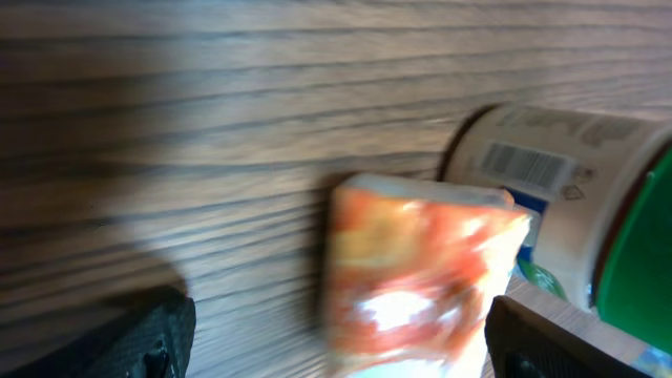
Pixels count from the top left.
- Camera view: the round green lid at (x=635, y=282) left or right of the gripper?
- Right.
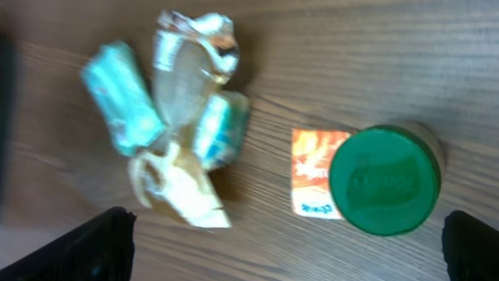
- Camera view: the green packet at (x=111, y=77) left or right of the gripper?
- Left.
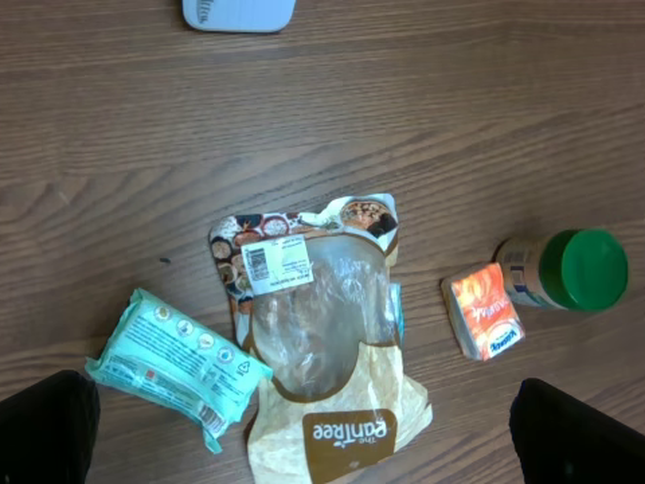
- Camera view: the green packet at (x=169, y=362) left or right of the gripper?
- Left.
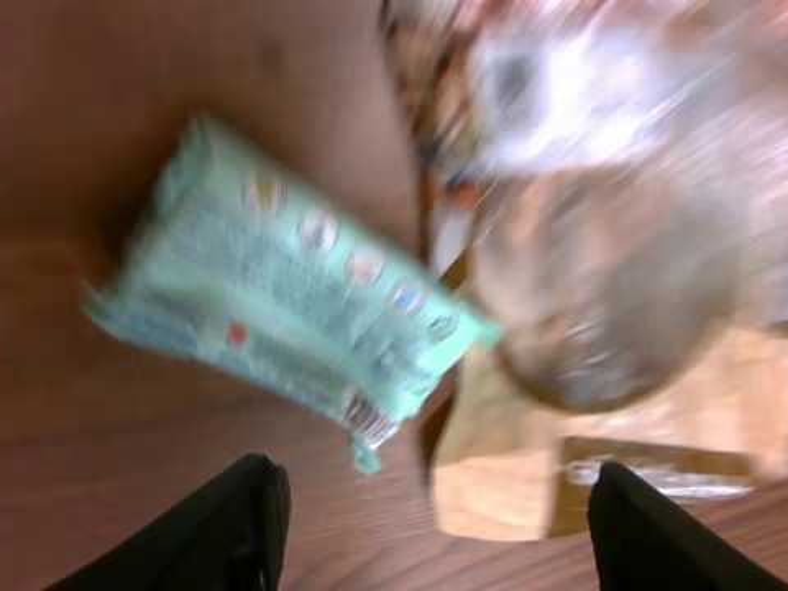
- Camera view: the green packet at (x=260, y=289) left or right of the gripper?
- Left.
